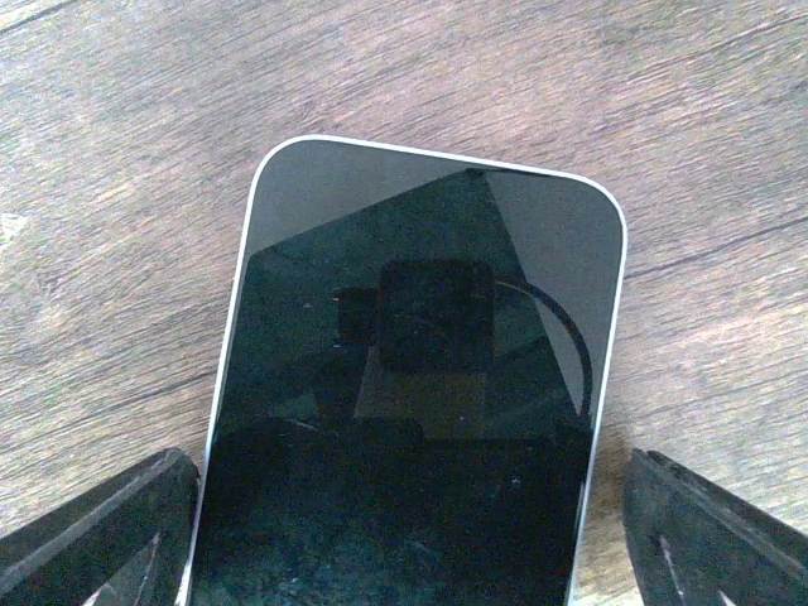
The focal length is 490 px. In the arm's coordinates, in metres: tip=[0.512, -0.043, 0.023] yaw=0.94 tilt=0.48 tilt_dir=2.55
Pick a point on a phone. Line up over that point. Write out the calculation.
Phone: at (405, 417)
Spot straight below the gripper: (409, 480)
Gap right in the picture ≈ -0.001 m
Gap up in the picture ≈ 0.013 m
Picture right, in the arm's axes = (cos(yaw), sin(yaw)) = (cos(0.94), sin(0.94)) = (0.590, 0.808)
Picture up, in the arm's axes = (-sin(yaw), cos(yaw)) = (-0.808, 0.590)
Move = gap right × picture right + gap up × picture up = -0.001 × (0.590, 0.808) + 0.013 × (-0.808, 0.590) = (-0.011, 0.007) m
New position = tip + move = (0.512, -0.043) + (-0.011, 0.007) = (0.501, -0.036) m
Length of the move = √((-0.011)² + 0.007²) = 0.013 m
Lined up already (within 0.02 m)? 0.013 < 0.02, so yes
